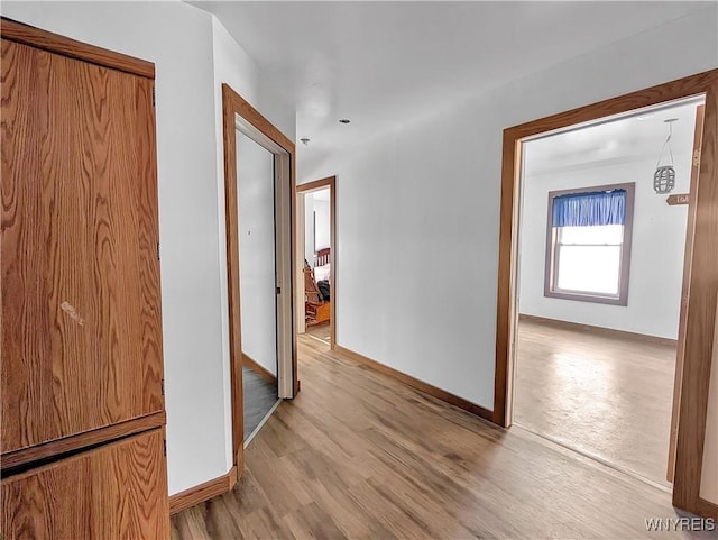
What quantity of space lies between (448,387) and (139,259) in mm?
2563

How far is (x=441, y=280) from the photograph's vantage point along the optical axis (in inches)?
121

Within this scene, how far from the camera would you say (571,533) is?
5.49 ft

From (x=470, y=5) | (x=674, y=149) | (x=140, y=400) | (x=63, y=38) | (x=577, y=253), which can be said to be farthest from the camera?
(x=577, y=253)

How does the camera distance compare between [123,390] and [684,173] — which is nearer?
[123,390]

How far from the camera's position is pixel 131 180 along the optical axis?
1.23 metres

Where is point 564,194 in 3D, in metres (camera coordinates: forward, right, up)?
(5.74, 3.28, 1.20)

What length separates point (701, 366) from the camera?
173cm

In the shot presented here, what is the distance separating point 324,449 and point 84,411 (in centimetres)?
154

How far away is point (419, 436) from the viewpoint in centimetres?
252

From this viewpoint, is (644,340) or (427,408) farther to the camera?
(644,340)

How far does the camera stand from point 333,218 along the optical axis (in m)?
4.34

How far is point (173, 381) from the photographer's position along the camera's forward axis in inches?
68.0

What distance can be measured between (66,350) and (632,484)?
2756mm

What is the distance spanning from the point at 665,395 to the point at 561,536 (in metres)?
2.31

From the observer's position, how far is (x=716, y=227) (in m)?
1.65

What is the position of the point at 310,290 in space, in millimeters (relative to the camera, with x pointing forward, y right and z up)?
(5910, -801, -331)

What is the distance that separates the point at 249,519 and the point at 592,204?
5900mm

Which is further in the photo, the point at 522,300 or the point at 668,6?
the point at 522,300

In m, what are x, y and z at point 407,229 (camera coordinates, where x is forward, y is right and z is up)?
(3.39, 0.46, 0.38)

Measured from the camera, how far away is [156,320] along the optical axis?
1313mm

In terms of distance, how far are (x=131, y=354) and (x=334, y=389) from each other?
2293 millimetres

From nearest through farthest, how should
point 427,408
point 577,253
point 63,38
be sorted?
point 63,38 < point 427,408 < point 577,253
